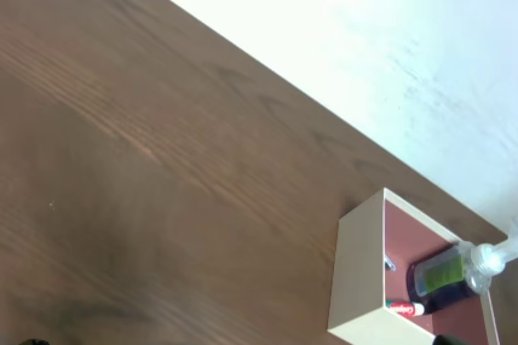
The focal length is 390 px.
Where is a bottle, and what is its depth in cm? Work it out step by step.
Pixel: (450, 277)
Edges: (459, 243), (479, 295)
Size in the image = √((479 - 459)² + (295 - 243)²) = 56 px
Actual size ≈ 7.2 cm
Depth = focal length · actual size / size in the image = 390 · 7.2 / 56 = 50.1 cm
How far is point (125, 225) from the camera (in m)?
0.415
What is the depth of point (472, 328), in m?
0.514
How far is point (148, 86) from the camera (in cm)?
53.7
